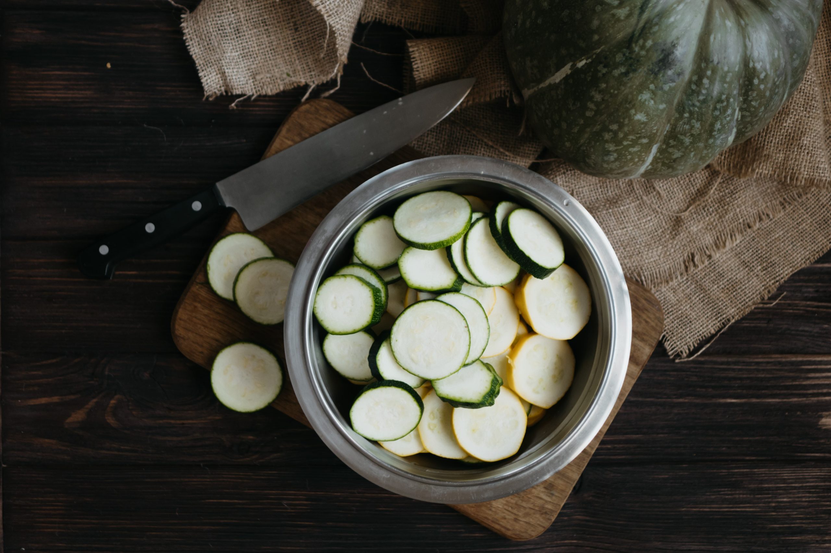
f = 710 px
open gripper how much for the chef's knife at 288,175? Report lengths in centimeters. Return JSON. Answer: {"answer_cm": 4.0}
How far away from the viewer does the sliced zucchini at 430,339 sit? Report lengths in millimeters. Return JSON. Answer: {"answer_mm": 481}
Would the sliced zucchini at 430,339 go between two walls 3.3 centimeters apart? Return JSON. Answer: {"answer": false}
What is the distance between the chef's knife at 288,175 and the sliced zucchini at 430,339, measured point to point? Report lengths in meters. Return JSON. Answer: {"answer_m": 0.178}
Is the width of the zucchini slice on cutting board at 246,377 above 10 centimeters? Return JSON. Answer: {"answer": false}
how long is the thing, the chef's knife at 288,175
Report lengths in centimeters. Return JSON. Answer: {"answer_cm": 33.4}
